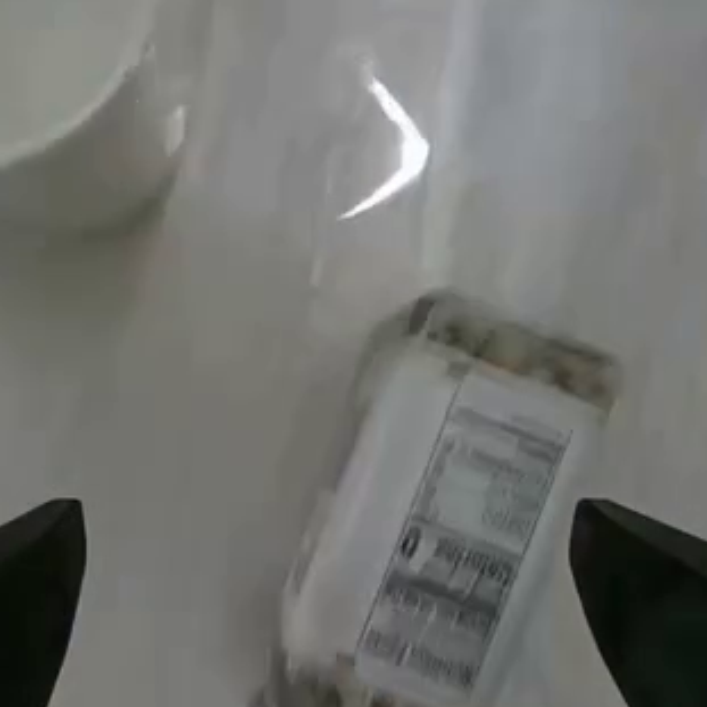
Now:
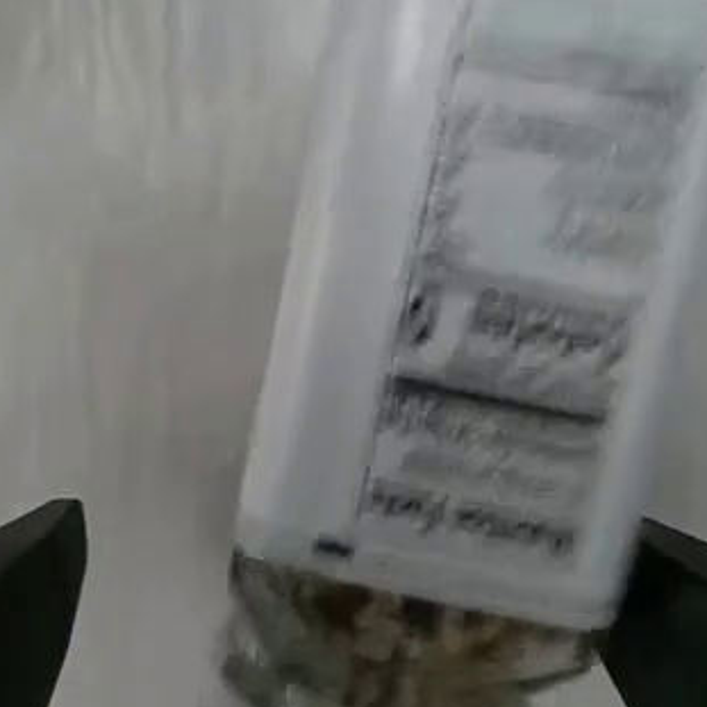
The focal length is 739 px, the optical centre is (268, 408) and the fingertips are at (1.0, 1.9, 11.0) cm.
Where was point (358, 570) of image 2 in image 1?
[355, 674]
